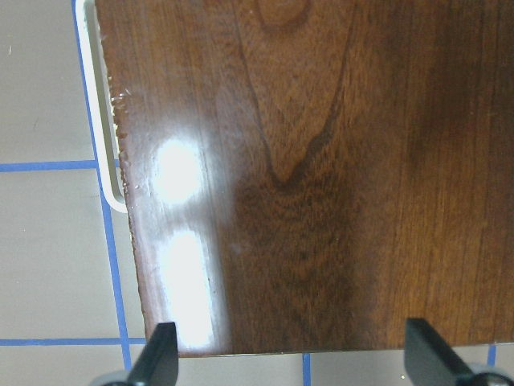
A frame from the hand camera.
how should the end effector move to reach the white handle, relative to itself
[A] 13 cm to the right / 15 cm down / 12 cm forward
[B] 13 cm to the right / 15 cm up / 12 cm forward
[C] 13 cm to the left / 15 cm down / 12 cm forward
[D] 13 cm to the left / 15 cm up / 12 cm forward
D

